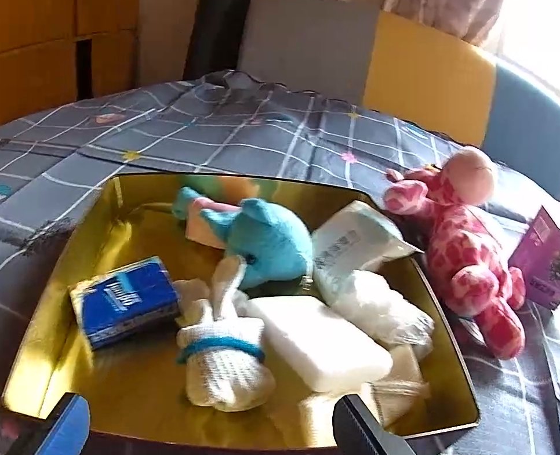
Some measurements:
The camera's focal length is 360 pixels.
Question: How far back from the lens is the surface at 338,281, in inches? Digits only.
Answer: 11.5

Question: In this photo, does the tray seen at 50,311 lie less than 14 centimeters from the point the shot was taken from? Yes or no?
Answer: no

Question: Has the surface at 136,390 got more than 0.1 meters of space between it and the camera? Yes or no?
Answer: yes

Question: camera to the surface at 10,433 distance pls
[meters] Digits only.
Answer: 0.144

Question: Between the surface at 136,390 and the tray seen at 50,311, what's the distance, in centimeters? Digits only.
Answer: 7.9

